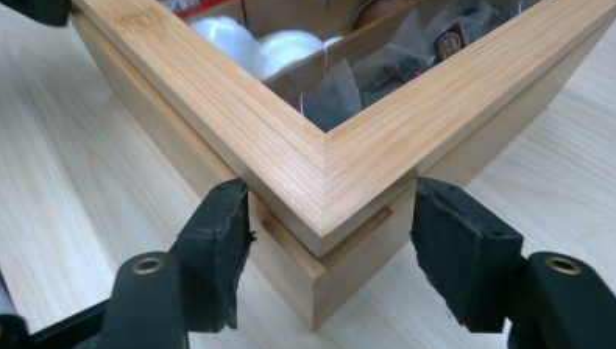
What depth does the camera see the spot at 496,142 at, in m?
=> Estimated at 0.187 metres.
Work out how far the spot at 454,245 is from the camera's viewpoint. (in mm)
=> Depth: 75 millimetres.
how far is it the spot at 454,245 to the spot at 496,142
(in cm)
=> Somewhere around 13.6 centimetres.
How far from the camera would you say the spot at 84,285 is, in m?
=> About 0.170 metres from the camera.
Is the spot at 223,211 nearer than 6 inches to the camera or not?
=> Yes.
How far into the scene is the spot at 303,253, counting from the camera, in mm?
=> It's roughly 90 millimetres from the lens.
